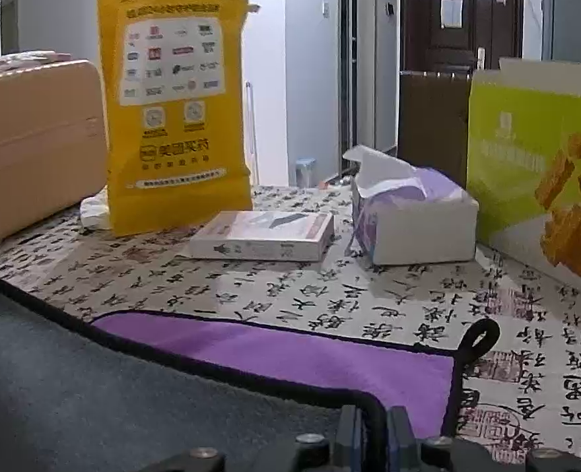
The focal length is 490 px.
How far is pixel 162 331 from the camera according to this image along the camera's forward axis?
0.35 metres

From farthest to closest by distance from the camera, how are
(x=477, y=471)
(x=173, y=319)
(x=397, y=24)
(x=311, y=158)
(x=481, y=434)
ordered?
(x=397, y=24)
(x=311, y=158)
(x=173, y=319)
(x=481, y=434)
(x=477, y=471)

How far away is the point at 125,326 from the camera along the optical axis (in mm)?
366

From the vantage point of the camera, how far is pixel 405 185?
1.423ft

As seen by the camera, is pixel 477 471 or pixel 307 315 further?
pixel 307 315

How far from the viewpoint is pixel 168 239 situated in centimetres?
56.4

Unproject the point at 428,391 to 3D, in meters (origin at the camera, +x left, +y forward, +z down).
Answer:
(-0.078, 0.264, 0.089)

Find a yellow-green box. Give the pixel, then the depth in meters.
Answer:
(562, 168), 0.368 meters

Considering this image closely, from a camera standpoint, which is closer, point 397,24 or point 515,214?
point 515,214

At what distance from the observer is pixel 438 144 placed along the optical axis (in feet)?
3.85

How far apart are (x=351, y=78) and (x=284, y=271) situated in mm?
3548

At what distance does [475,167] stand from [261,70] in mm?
2618

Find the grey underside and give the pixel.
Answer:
(75, 421)

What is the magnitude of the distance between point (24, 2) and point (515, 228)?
4.65 meters

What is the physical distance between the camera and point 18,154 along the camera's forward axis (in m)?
0.62

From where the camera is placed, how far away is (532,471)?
0.232 ft

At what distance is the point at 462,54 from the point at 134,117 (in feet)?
14.69

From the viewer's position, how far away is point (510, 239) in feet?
1.46

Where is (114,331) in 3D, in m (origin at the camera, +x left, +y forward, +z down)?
(0.138, 0.359, 0.069)
